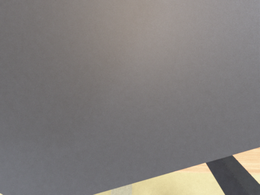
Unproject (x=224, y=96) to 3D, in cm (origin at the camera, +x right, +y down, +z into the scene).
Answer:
(1.7, 0.0, 2.4)

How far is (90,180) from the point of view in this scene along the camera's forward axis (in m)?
0.037

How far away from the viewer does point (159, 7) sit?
0.018 meters

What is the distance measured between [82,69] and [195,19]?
0.062 ft

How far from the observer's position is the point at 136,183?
5.247 feet

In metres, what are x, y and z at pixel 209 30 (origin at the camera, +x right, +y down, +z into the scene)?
(0.012, -0.010, 0.019)

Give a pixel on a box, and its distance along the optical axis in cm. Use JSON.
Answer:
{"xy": [123, 90], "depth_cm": 2.3}

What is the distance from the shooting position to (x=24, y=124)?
28 mm

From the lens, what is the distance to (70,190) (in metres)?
0.039

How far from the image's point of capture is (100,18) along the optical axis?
18 mm

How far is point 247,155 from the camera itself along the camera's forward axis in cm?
12.0

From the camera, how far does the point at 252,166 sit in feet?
0.416
